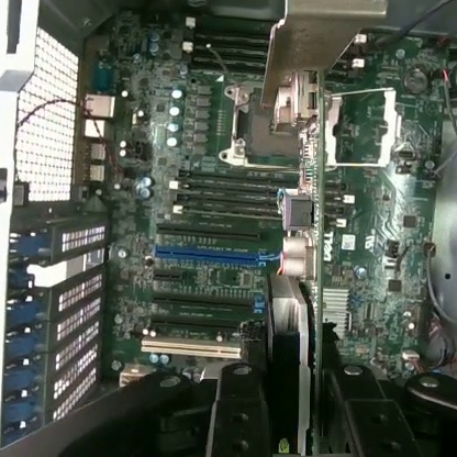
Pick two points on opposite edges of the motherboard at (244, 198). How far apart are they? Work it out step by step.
Actual size ≈ 29.7 cm
Endpoints: (91, 194), (433, 204)
Apparent size = √((433 − 91)² + (204 − 194)²) = 342 px
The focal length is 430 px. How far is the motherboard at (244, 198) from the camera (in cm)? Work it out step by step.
Depth = focal length × actual size / apparent size = 430 × 29.7 / 342 = 37.3 cm
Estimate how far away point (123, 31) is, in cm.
36.9
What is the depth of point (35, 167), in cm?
28.1
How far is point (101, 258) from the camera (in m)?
0.365
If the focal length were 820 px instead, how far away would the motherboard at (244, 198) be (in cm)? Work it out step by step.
Depth = focal length × actual size / apparent size = 820 × 29.7 / 342 = 71.2 cm
